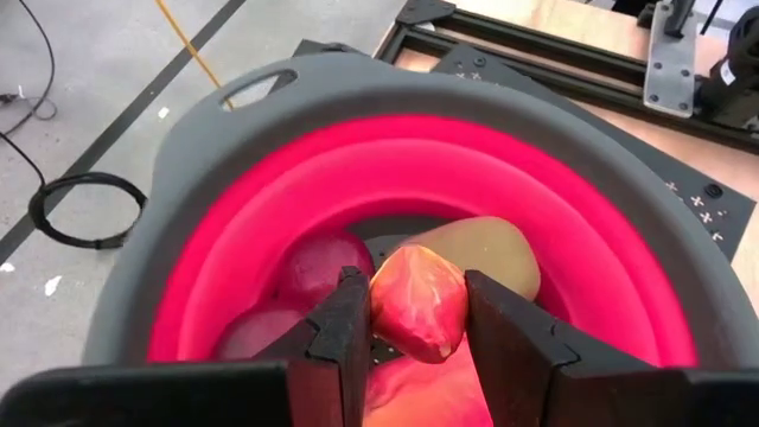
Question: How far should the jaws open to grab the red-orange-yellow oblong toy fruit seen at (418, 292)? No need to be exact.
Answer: Approximately 3 cm.

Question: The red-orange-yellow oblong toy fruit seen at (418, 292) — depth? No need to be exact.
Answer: Approximately 10 cm.

